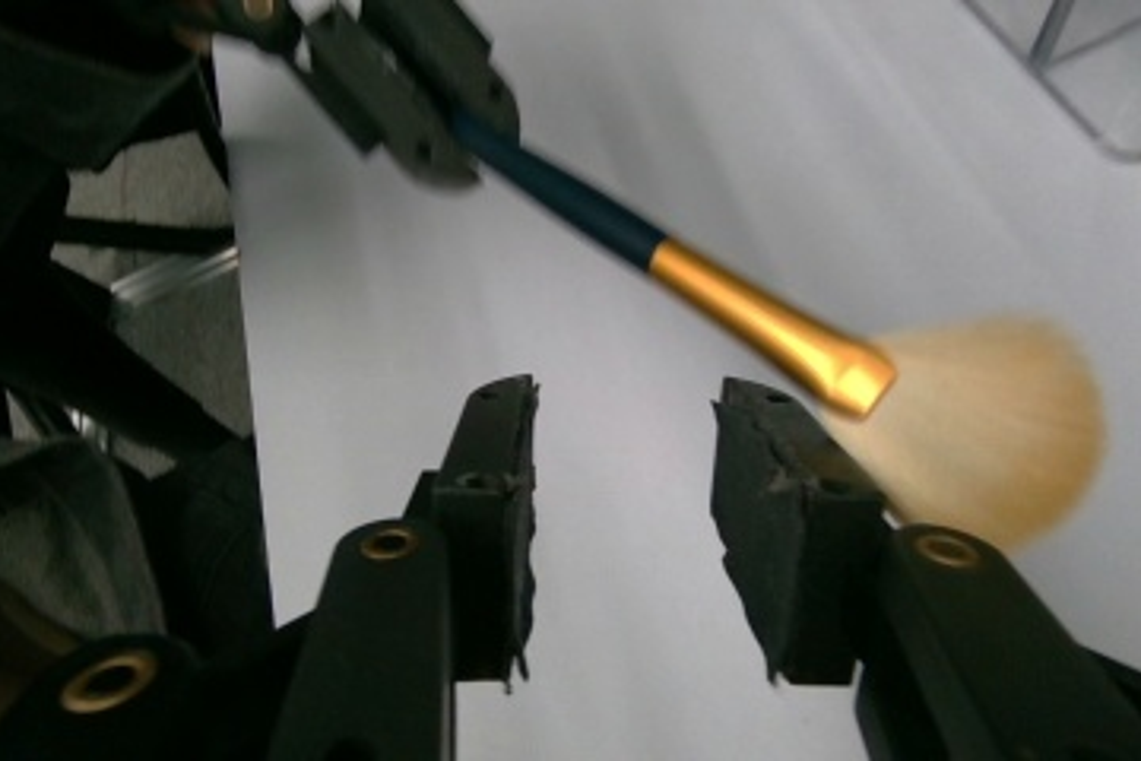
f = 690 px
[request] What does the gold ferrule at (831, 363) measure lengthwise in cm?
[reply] 3.3 cm
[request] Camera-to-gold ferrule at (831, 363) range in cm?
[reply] 7.9 cm
